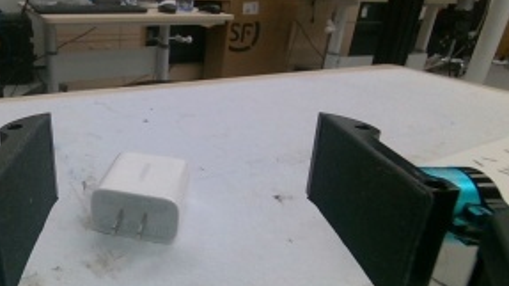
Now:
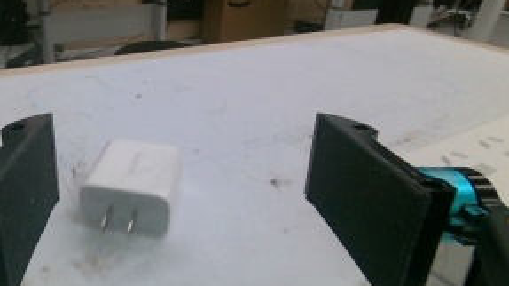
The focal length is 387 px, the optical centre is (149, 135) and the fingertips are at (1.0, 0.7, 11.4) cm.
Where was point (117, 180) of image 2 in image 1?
[128, 185]
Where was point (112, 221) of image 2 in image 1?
[123, 225]
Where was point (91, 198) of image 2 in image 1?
[102, 202]
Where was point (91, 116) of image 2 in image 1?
[100, 137]
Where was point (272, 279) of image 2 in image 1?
[278, 282]
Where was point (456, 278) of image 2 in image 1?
[458, 282]
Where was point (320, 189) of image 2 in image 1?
[321, 189]
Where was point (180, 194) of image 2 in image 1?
[187, 205]
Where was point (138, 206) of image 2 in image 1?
[148, 210]
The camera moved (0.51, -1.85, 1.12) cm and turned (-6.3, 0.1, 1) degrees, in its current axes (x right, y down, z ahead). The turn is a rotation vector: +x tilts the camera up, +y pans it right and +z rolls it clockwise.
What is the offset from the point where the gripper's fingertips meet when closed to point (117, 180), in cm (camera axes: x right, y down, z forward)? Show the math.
Match in image 1: (128, 185)
Lens distortion: small
Corrected for the turn = (128, 185) rotated by (6.3, -0.1, -1) degrees = (128, 143)
Shift in y = 143 - 180 = -37 px
Pixels from centre = 143 - 135 = 8 px
Depth = (focal length * move down - pixels from centre * move ahead) / shift = (387 * (-1.85) - 8 * 1.12) / (-37) = (-715.95 - 8.96) / (-37) = -724.91 / (-37) = 19.6 cm
Right of the camera = (x - centre x) * depth / focal length = (117 - 149) * 19.6 / 387 = -1.6 cm
Down from the camera = (y - centre y) * depth / focal length = (180 - 135) * 19.6 / 387 = 2.3 cm
From the fingertips = (right, down, depth) - fingertips = (-1.6, 2.3, 19.6) - (1.0, 0.7, 11.4) = (-2.6, 1.6, 8.2) cm
Between the fingers? no
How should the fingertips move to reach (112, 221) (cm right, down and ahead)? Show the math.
Match in image 1: (123, 225)
Lens distortion: small
Corrected for the turn = (123, 225) rotated by (6.3, -0.1, -1) degrees = (124, 182)
Shift in y = 182 - 221 = -39 px
Pixels from centre = 182 - 135 = 47 px
Depth = (focal length * move down - pixels from centre * move ahead) / shift = (387 * (-1.85) - 47 * 1.12) / (-39) = (-715.95 - 52.64) / (-39) = -768.59 / (-39) = 19.7 cm
Right of the camera = (x - centre x) * depth / focal length = (112 - 149) * 19.7 / 387 = -1.9 cm
Down from the camera = (y - centre y) * depth / focal length = (221 - 135) * 19.7 / 387 = 4.4 cm
From the fingertips = (right, down, depth) - fingertips = (-1.9, 4.4, 19.7) - (1.0, 0.7, 11.4) = (-2.9, 3.7, 8.3) cm
Between the fingers? no
